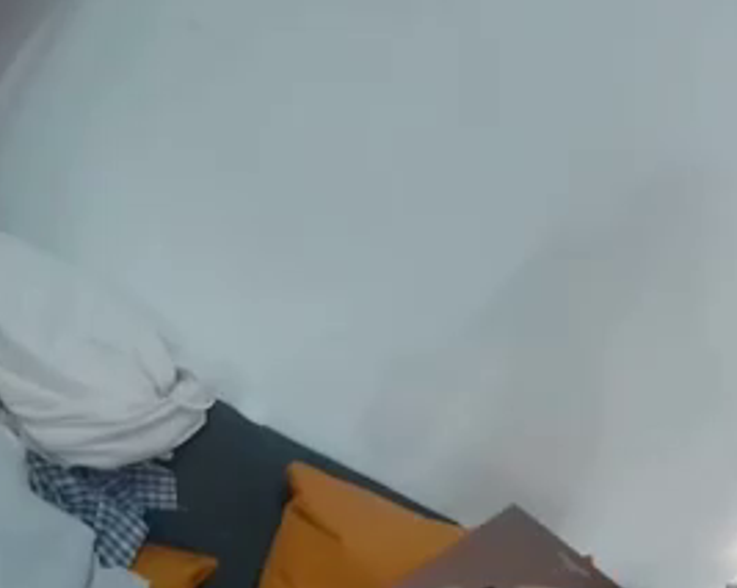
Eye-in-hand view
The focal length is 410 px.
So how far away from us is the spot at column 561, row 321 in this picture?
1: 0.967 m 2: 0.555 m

2: 0.555 m

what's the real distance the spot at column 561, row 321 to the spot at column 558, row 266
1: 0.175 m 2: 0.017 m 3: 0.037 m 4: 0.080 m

4: 0.080 m

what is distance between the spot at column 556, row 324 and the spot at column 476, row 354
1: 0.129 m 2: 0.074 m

1: 0.129 m

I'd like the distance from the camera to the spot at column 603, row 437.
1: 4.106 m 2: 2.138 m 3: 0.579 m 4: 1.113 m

3: 0.579 m

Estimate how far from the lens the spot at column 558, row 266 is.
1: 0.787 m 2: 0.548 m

2: 0.548 m

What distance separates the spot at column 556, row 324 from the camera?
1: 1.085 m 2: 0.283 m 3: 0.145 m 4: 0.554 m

4: 0.554 m

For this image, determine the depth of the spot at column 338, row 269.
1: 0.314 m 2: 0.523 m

2: 0.523 m

